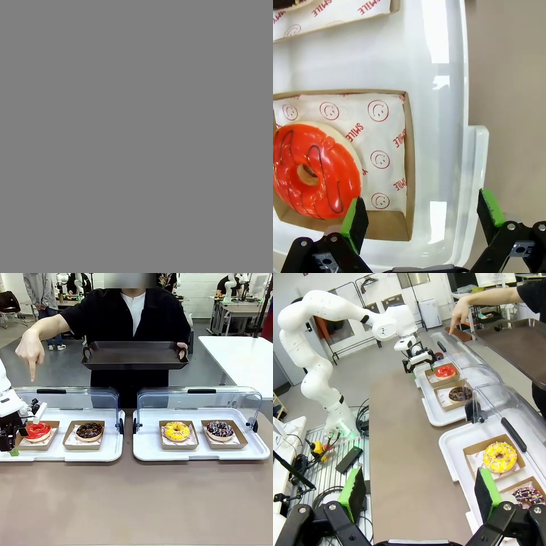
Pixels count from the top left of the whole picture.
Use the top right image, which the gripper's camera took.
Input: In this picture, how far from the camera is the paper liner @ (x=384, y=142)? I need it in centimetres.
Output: 16.8 centimetres
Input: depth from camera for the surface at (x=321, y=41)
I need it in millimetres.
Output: 146 millimetres
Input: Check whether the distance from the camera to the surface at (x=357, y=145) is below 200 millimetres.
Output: yes
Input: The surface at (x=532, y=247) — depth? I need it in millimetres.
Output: 83 millimetres
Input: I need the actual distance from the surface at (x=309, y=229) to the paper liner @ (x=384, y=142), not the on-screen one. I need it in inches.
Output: 4.7 inches
